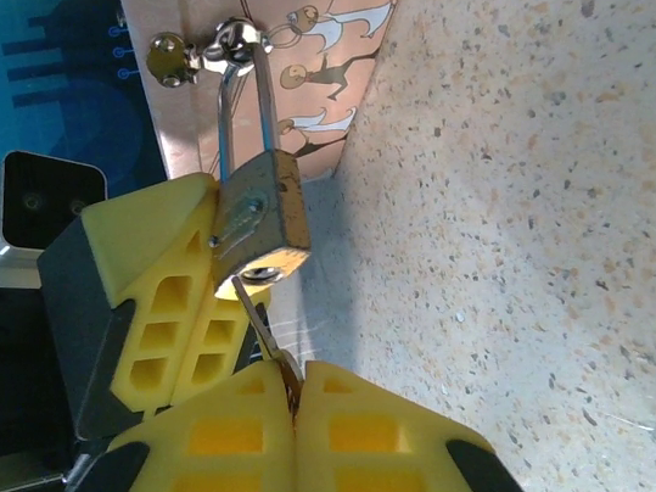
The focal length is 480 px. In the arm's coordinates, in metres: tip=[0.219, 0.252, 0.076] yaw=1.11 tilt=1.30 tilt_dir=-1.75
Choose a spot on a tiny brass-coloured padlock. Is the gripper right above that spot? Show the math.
Tiny brass-coloured padlock: at (269, 216)
Going straight down, the gripper lands at: (586, 308)
Offset right in the image ≈ -0.031 m
Offset up in the image ≈ 0.019 m
Image right, in the arm's axes = (cos(yaw), sin(yaw)) = (cos(1.11), sin(1.11)) = (0.445, 0.896)
Image up, in the arm's axes = (-sin(yaw), cos(yaw)) = (-0.896, 0.445)
Move = offset right × image right + offset up × image up = -0.031 × (0.445, 0.896) + 0.019 × (-0.896, 0.445) = (-0.031, -0.019) m
Target = tip + move = (0.219, 0.252) + (-0.031, -0.019) = (0.188, 0.233) m
Distance to move = √((-0.031)² + (-0.019)²) = 0.036 m
Lined up (within 0.02 m)? 0.036 ≥ 0.02, so no
